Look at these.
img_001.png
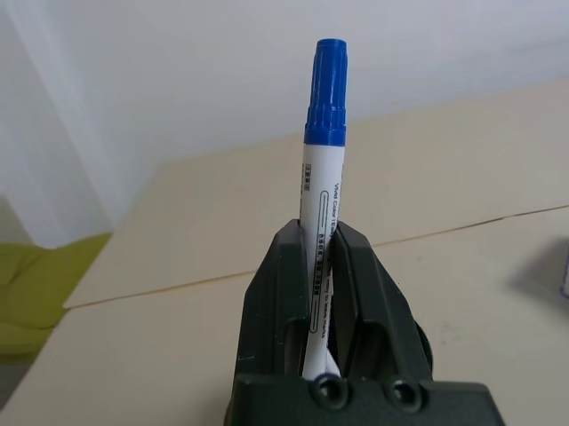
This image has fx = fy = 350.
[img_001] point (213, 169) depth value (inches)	29.5
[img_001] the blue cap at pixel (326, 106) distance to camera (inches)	4.4
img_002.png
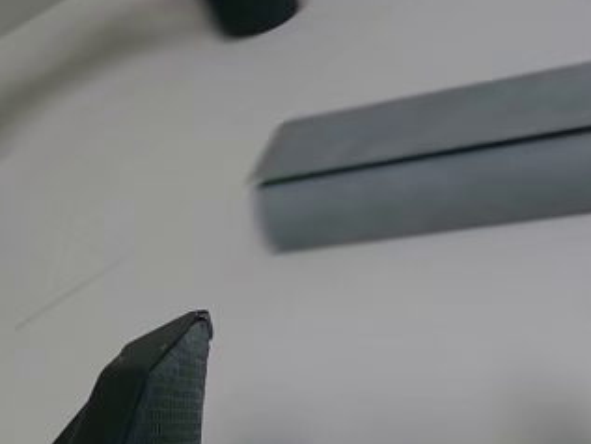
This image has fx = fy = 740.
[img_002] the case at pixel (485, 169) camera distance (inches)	9.2
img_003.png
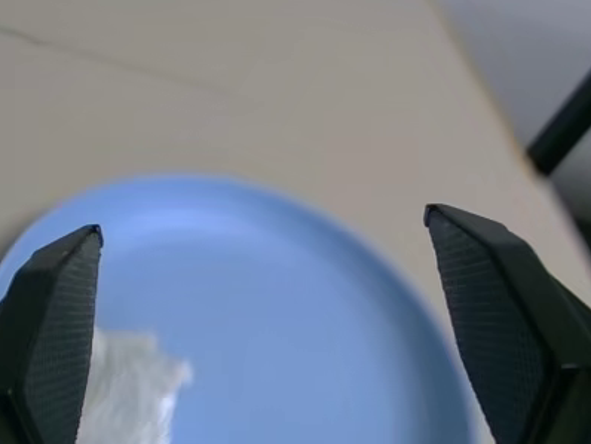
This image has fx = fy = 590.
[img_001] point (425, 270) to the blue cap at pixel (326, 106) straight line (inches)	11.9
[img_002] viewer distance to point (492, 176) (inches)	9.3
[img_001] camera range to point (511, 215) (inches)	16.2
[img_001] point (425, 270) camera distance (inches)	14.4
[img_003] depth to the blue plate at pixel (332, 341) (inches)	10.8
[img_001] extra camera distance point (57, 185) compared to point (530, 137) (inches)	19.8
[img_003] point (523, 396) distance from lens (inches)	3.8
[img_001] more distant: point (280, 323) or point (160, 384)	point (160, 384)
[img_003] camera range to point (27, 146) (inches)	11.6
